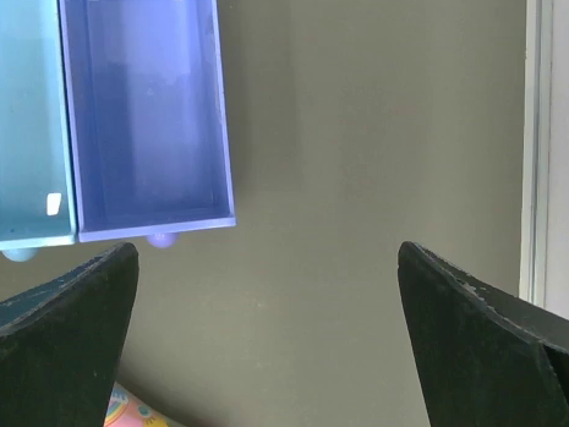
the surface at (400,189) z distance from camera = 33.7 cm.
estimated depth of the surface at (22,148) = 28.3 cm.
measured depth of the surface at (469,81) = 34.2 cm.
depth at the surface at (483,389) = 9.1 cm.
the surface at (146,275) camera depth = 30.6 cm.
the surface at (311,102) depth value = 32.0 cm.
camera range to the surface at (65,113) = 22.4 cm.
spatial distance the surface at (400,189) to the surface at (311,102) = 8.7 cm.
